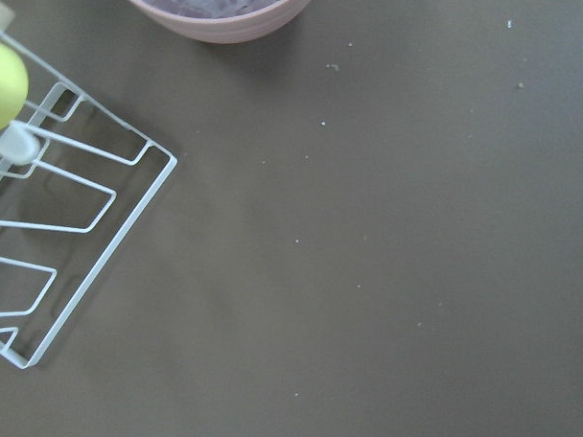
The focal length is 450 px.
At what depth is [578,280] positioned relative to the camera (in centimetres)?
38.0

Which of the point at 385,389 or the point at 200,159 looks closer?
the point at 385,389

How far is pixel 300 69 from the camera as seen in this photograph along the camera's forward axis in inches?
16.05

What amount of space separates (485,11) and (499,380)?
327 millimetres

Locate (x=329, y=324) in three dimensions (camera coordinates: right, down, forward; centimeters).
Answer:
(3.2, 9.1, 38.1)

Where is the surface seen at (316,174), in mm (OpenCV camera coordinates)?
(22, -39, 396)

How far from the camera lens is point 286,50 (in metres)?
0.41

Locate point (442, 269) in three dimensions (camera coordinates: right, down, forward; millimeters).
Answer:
(130, 44, 384)

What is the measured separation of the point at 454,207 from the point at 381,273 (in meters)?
0.09

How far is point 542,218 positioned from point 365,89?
0.19 metres

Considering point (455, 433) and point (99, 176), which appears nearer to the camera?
point (455, 433)

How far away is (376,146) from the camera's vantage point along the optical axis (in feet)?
1.30

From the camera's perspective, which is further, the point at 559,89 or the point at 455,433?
the point at 559,89

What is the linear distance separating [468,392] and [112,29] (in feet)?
1.49

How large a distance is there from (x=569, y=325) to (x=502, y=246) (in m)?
0.09

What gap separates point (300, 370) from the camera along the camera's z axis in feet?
1.24

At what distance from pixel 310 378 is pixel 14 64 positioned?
0.31 meters

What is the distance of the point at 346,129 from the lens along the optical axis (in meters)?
0.40

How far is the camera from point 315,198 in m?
0.39

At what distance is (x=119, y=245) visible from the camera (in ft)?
1.29

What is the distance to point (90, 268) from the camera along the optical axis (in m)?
0.39
